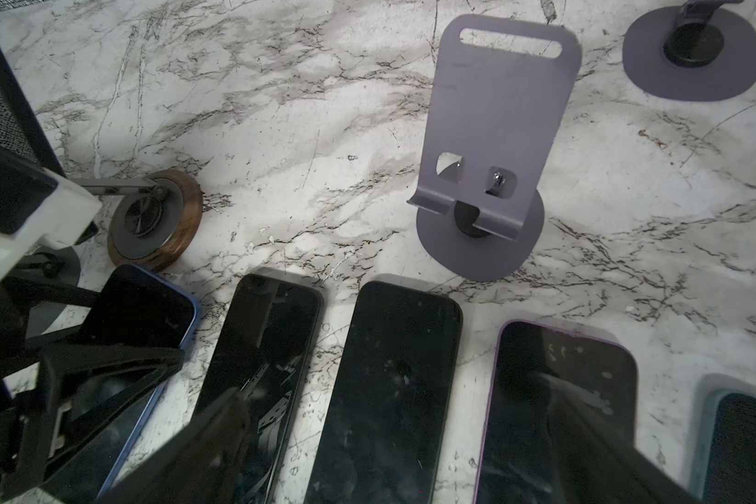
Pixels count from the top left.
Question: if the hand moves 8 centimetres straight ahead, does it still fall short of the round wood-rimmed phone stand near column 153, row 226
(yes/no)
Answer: Yes.

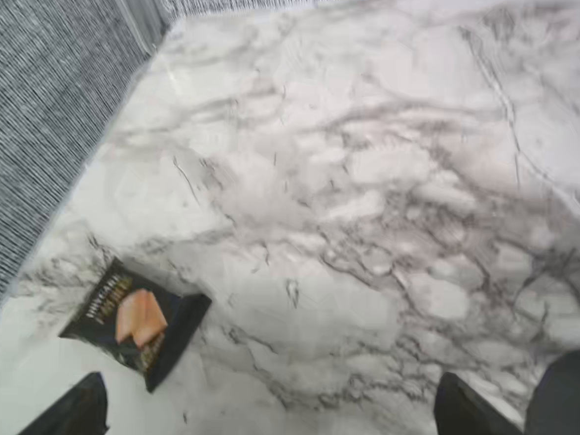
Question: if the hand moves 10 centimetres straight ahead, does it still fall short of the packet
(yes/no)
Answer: No.

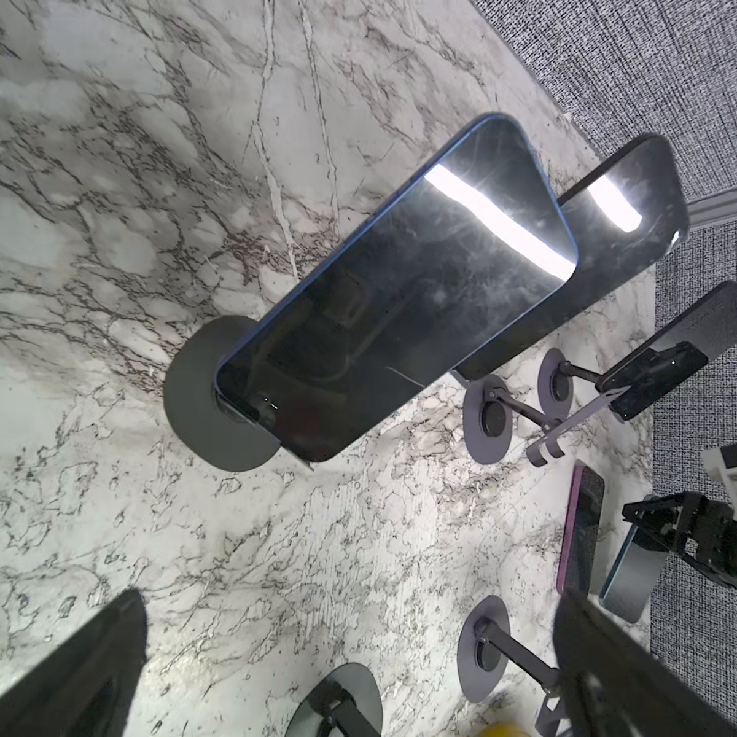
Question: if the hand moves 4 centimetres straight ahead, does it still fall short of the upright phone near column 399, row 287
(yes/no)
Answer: Yes.

